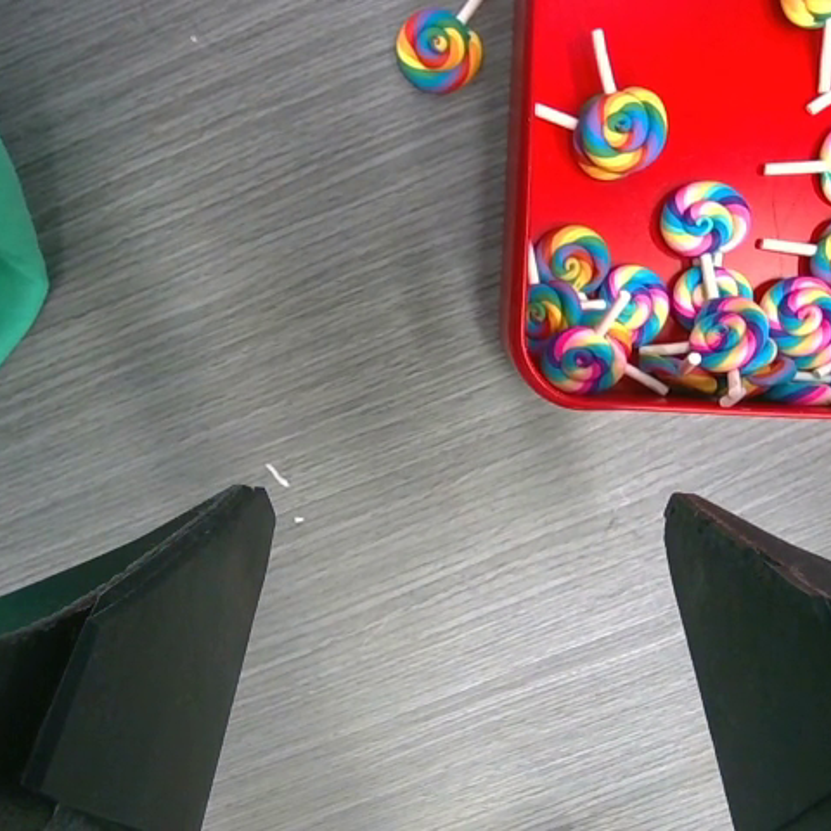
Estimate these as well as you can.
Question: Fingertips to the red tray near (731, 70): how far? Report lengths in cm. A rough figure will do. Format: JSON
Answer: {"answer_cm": 17}

